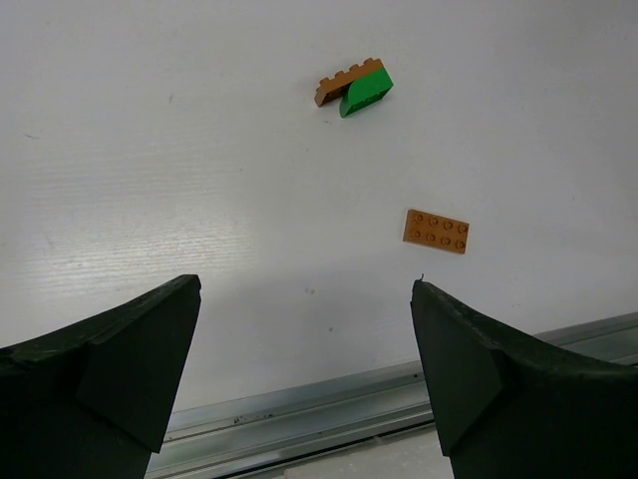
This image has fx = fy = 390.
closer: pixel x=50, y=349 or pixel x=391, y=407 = pixel x=50, y=349
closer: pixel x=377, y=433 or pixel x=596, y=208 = pixel x=377, y=433
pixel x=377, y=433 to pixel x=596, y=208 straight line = 0.343 metres
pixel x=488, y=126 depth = 0.411 metres
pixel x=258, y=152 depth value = 0.358 metres
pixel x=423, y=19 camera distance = 0.403 metres
